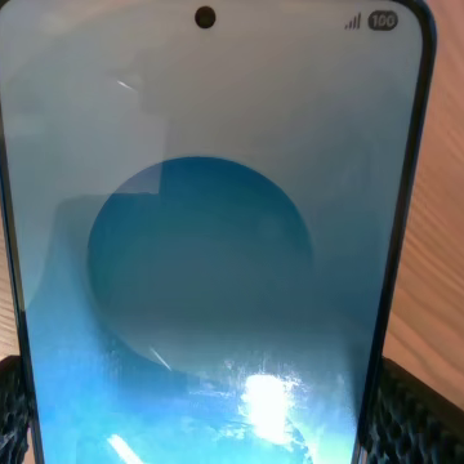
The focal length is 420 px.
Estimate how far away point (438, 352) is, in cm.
36.9
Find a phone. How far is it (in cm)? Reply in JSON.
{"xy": [206, 124], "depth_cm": 7.2}
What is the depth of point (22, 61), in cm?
7.0
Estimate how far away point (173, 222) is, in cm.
7.8
